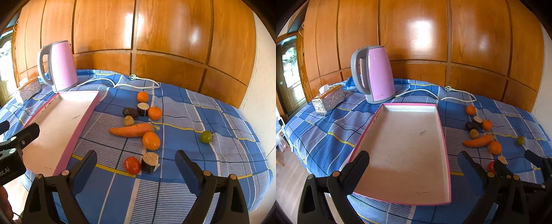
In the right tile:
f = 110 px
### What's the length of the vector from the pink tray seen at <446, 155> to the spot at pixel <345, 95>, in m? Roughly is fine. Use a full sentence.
The distance separating the pink tray seen at <446, 155> and the spot at pixel <345, 95> is roughly 0.57 m.

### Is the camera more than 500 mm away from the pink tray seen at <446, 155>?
no

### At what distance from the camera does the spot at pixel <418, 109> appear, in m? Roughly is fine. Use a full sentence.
The camera sees the spot at pixel <418, 109> at a depth of 0.35 m.

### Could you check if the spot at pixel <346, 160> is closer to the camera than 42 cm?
yes

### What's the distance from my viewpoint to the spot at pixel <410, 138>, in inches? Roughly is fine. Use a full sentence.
The z-distance from the camera to the spot at pixel <410, 138> is 10 in.

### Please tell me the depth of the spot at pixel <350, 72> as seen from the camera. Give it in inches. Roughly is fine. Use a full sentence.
The distance between the lens and the spot at pixel <350, 72> is 24 in.

